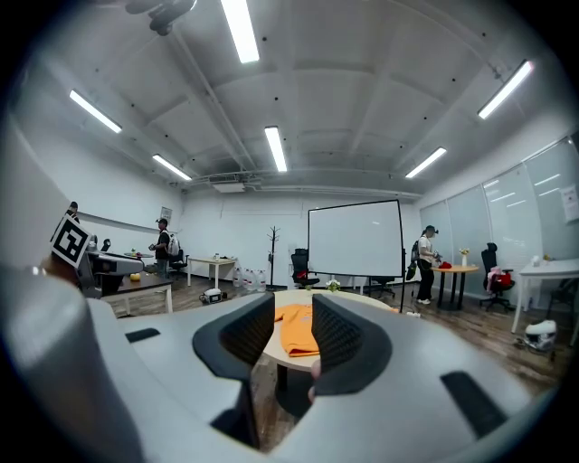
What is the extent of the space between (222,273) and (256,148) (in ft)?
12.175

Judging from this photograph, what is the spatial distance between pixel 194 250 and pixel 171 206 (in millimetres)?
1771

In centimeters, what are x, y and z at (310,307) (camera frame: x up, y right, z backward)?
(-52.5, 10.7, -83.3)

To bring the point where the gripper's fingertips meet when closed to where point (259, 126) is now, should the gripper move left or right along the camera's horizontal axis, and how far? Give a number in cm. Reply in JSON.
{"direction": "left", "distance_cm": 75.2}

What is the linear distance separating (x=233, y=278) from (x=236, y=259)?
581 mm

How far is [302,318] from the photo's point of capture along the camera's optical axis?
26.68 inches

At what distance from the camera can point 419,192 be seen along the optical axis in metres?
3.512

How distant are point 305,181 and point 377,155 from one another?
223.2 cm

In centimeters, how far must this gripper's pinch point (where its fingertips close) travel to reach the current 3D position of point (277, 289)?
371.1

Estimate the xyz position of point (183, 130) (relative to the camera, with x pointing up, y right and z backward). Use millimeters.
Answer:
(2125, -2419, -2071)

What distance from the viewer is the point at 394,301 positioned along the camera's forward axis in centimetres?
230.0

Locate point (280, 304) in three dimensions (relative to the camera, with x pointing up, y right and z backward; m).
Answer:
(-0.537, -0.104, -0.888)

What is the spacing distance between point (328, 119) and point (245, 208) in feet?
10.694

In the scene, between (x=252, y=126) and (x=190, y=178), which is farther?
(x=190, y=178)

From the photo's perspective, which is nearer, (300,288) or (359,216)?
(359,216)

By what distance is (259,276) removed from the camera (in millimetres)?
3452

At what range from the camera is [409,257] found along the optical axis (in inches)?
134.56

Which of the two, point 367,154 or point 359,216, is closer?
point 359,216

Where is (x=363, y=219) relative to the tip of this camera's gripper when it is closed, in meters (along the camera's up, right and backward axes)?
(0.165, 0.837, -1.445)

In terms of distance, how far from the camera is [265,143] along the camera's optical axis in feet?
9.763

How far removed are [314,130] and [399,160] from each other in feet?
8.179

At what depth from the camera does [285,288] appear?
3.527 m

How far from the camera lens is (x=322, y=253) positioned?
1774mm

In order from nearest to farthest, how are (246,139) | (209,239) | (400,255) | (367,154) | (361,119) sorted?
(400,255), (361,119), (246,139), (367,154), (209,239)

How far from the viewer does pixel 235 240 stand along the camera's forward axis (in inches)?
153.07

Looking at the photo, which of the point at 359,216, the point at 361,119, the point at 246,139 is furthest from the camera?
the point at 246,139

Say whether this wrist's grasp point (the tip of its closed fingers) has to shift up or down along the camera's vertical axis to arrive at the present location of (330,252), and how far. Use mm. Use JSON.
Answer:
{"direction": "down", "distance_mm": 261}
